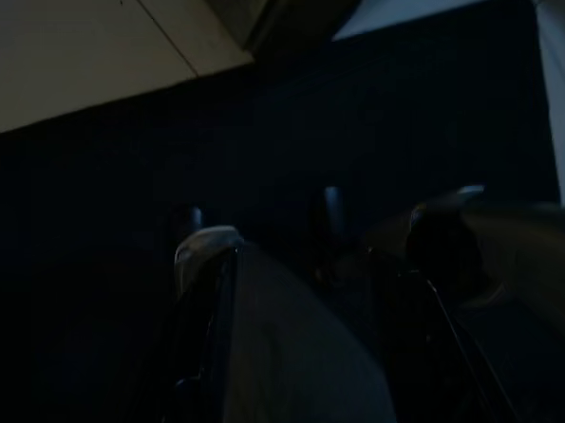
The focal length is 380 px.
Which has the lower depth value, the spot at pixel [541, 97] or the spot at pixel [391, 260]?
spot at pixel [391, 260]
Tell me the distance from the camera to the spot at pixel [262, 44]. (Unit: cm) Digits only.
59.1
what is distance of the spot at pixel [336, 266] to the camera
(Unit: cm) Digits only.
58.6
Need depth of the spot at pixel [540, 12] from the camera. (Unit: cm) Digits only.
75.7
